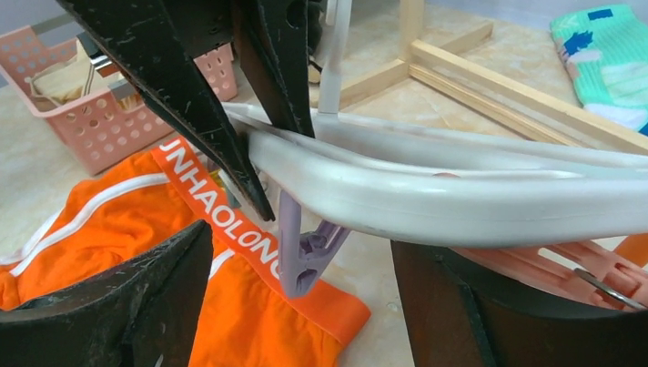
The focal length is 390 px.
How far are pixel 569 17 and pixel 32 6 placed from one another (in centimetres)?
76.5

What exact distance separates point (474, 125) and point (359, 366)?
260 millimetres

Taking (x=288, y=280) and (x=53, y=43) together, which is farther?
(x=53, y=43)

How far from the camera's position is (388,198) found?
8.2cm

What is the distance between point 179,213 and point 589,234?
0.955 ft

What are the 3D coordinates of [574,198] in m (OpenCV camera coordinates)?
(0.052, 0.003, 0.083)

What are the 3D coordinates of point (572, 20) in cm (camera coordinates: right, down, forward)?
(30.7, -20.1, 48.2)

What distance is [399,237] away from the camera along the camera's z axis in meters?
0.084

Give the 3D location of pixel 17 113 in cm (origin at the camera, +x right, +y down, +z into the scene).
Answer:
(-41.5, -9.5, 51.5)

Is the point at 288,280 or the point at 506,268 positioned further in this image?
the point at 288,280

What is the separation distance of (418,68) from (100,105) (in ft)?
1.106

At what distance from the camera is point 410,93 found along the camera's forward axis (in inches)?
17.53

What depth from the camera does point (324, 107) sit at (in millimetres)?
186

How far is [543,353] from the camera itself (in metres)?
0.057

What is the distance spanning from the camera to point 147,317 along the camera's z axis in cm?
8.9

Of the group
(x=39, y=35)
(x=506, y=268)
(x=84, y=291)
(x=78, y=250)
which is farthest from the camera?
(x=39, y=35)

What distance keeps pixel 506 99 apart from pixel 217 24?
12.27 inches

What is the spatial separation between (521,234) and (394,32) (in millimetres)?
538

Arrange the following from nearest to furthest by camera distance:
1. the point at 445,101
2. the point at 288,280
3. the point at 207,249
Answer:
1. the point at 207,249
2. the point at 288,280
3. the point at 445,101

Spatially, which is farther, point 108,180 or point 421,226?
point 108,180

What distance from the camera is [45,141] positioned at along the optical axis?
1.506 ft

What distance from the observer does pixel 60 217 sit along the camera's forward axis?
0.326 metres

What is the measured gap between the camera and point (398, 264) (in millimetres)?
144
